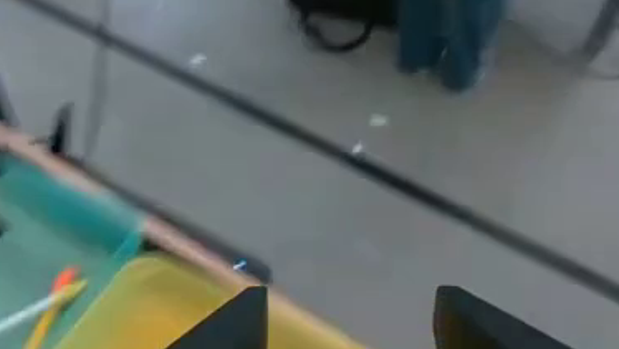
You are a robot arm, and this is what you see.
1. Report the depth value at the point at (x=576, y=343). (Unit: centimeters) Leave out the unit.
139.7
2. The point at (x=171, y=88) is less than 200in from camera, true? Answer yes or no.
yes
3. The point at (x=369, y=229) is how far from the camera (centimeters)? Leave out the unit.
160.9
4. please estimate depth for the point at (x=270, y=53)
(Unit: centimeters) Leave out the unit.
219.8
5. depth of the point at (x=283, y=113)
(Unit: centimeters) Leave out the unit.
194.9
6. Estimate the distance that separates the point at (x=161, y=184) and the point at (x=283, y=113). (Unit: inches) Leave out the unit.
20.8
